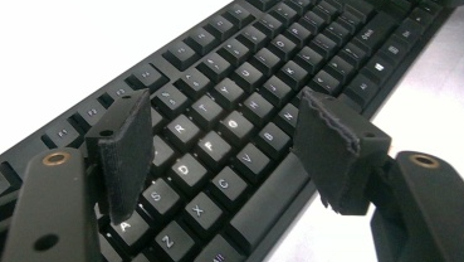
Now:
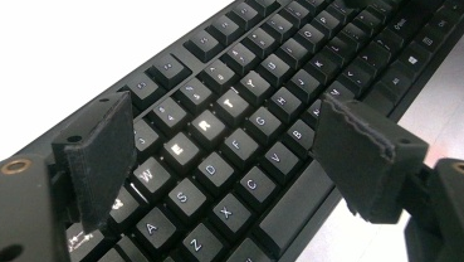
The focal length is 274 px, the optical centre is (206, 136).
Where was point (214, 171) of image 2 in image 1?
[187, 172]
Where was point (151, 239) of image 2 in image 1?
[124, 237]
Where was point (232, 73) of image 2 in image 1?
[207, 80]
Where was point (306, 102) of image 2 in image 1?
[277, 106]
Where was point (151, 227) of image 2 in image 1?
[125, 225]
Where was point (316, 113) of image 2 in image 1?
[286, 116]
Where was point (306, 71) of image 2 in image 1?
[278, 77]
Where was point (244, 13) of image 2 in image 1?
[220, 25]
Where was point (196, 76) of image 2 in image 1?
[173, 83]
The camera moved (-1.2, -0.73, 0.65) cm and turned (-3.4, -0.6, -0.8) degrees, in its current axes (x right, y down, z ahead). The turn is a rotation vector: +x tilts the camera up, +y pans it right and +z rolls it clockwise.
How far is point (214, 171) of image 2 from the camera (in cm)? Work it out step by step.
In image 1: (187, 172)
Lens distortion: small
Corrected for the turn = (187, 172) rotated by (3.4, 0.6, 0.8) degrees = (190, 155)
Parallax in x = 190 - 214 = -24 px
Pixels from centre = 190 - 206 = -16 px
Depth = (focal length × move right - pixels from centre × move ahead) / parallax = (274 × (-1.2) - (-16) × 0.65) / (-24) = (-328.8 - (-10.4)) / (-24) = -318.4 / (-24) = 13.3 cm
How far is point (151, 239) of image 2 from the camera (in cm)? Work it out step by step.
In image 1: (124, 237)
Lens distortion: small
Corrected for the turn = (124, 237) rotated by (3.4, 0.6, 0.8) degrees = (127, 218)
Parallax in x = 127 - 151 = -24 px
Pixels from centre = 127 - 206 = -79 px
Depth = (focal length × move right - pixels from centre × move ahead) / parallax = (274 × (-1.2) - (-79) × 0.65) / (-24) = (-328.8 - (-51.35)) / (-24) = -277.45 / (-24) = 11.6 cm
